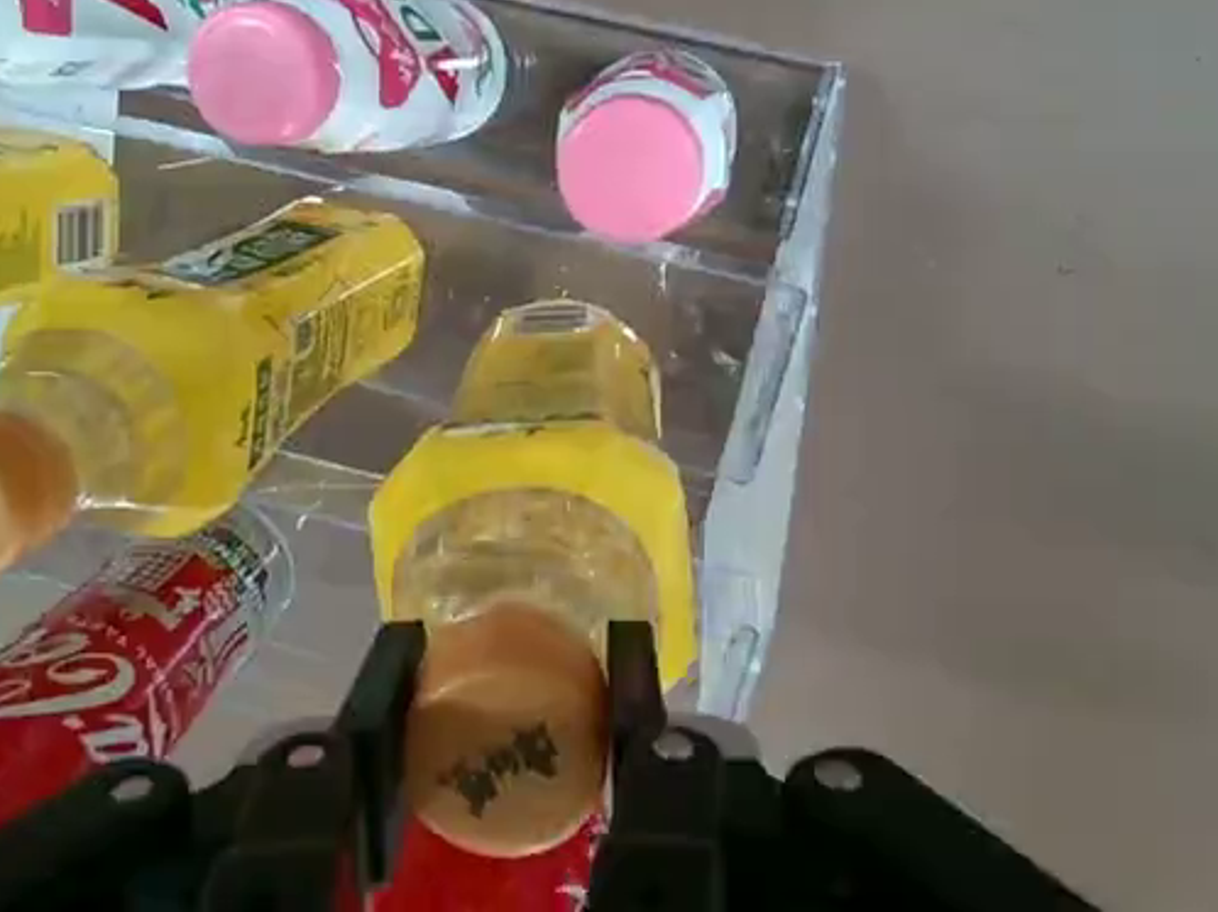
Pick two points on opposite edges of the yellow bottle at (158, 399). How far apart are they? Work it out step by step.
True span ≈ 6.7 cm
Opposite edges: (115, 266), (200, 524)
Span in the image = √((200 − 115)² + (524 − 266)²) = 272 px
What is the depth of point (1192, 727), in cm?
48.6
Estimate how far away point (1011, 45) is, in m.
0.416
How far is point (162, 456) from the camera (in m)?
0.213
